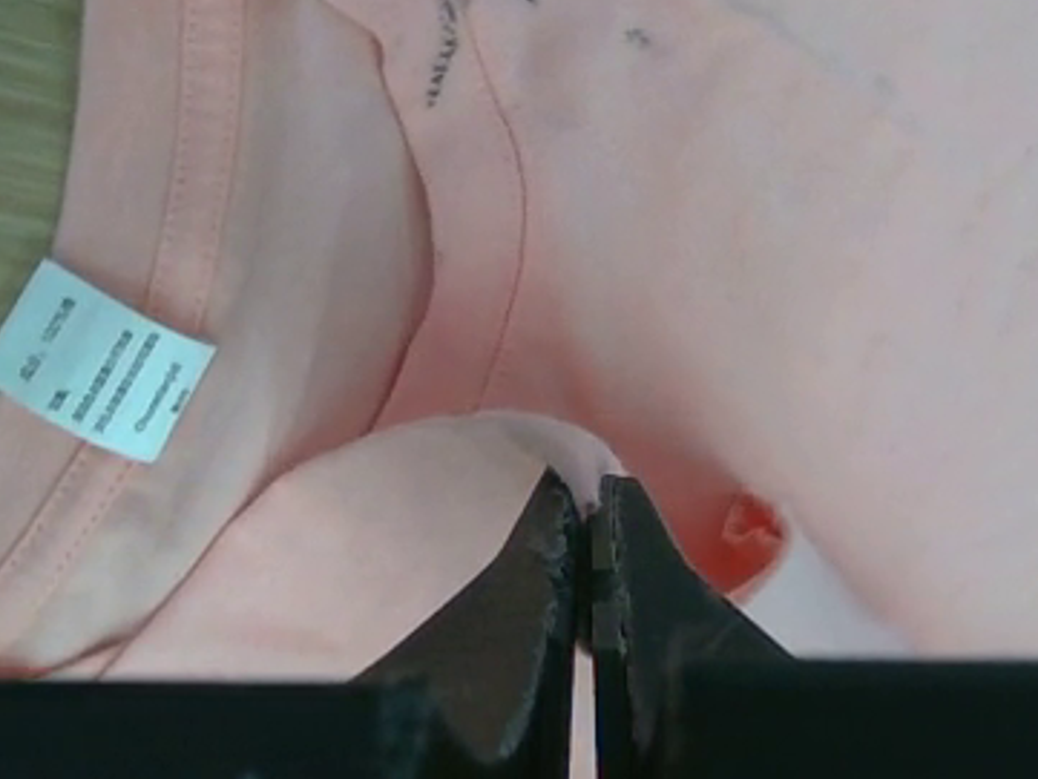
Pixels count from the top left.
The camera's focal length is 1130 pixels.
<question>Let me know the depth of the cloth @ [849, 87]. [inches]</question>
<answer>10.6</answer>
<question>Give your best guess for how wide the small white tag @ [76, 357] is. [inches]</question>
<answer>1.3</answer>
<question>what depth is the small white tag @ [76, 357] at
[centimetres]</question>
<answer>19.7</answer>
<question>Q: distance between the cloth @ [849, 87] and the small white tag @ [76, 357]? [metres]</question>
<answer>0.178</answer>
